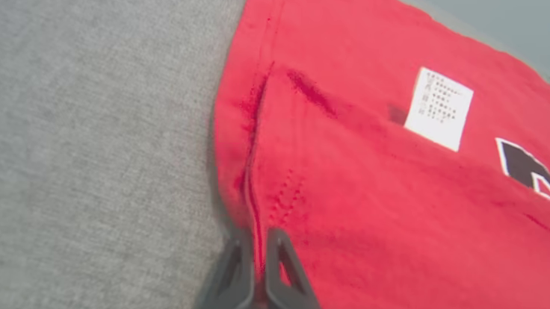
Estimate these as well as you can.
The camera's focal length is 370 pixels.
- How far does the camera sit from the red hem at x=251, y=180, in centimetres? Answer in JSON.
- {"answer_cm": 11.3}
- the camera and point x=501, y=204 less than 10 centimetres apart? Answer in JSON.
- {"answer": false}
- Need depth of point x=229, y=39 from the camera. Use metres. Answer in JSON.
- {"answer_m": 0.169}
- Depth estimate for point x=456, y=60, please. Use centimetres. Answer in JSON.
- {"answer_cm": 23.3}
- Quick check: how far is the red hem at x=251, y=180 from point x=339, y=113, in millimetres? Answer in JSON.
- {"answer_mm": 52}
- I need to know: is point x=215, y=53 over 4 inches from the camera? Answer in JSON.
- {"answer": true}
